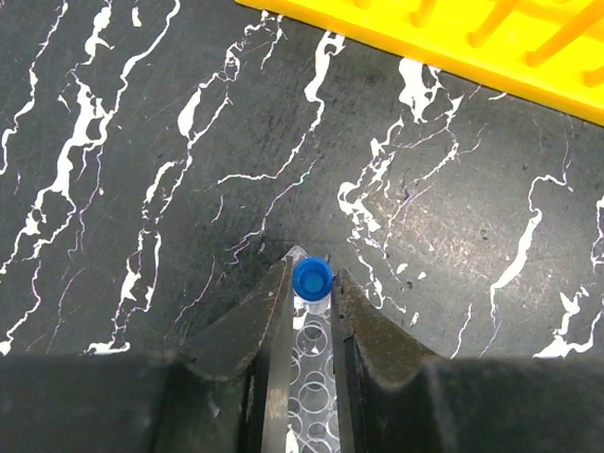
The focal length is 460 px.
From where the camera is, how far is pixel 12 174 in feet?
0.864

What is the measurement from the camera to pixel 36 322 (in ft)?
0.854

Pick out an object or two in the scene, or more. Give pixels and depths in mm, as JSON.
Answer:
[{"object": "black marbled table", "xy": [90, 176], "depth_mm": 261}, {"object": "blue-capped tube", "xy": [312, 276], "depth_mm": 130}, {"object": "yellow tube rack", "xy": [471, 39], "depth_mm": 235}]

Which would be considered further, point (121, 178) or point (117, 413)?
point (121, 178)

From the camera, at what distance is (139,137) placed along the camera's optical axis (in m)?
0.259

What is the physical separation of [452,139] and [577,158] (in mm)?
70

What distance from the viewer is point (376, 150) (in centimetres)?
25.1

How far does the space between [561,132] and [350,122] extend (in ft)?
0.382

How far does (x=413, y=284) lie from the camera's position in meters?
0.248

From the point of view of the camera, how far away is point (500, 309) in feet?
0.802

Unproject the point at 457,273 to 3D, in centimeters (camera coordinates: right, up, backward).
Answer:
(8.5, -2.6, -24.7)

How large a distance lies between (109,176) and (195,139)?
0.053m

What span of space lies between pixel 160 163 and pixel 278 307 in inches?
6.95

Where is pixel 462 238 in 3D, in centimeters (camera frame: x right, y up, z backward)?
(8.8, -0.7, -24.7)

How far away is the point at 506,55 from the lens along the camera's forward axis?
235mm

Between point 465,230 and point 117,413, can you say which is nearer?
point 117,413

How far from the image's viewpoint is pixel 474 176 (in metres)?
0.247
